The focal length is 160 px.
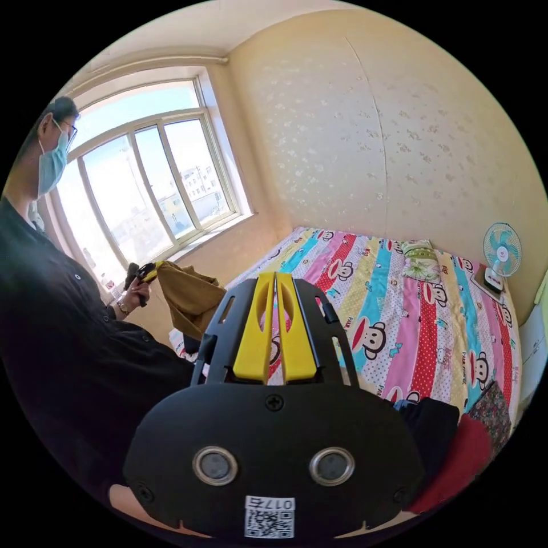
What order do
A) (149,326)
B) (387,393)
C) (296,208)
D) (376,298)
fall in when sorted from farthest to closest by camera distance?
(296,208)
(149,326)
(376,298)
(387,393)

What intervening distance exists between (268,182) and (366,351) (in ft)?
6.689

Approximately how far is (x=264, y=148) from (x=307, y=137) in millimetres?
590

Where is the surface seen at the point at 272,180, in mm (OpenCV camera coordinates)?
(-1, -1237, 1763)

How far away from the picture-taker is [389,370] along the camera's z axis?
53.6 cm

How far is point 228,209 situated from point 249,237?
0.492 meters

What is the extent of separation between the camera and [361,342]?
68.8 cm

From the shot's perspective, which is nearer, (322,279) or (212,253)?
(322,279)

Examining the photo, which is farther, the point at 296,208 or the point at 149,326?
the point at 296,208

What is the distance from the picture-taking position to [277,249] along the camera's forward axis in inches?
62.76

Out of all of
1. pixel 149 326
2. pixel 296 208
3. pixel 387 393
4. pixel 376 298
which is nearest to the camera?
pixel 387 393

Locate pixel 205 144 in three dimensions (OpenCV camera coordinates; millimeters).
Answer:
(-794, -1591, 1373)

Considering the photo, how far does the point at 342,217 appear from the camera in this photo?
1.502 metres

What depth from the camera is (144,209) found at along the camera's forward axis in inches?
45.18

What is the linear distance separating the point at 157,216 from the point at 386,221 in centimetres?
221.2

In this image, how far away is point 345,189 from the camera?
51.25 inches

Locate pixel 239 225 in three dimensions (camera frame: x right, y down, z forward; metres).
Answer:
(-0.389, -0.636, 1.778)

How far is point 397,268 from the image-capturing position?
3.269 feet

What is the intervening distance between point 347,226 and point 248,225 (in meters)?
1.148

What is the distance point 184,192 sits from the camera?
1.390 m

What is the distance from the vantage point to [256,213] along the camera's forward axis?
190.5 cm

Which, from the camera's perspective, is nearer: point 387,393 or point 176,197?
point 387,393

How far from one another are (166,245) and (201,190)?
2.408 ft
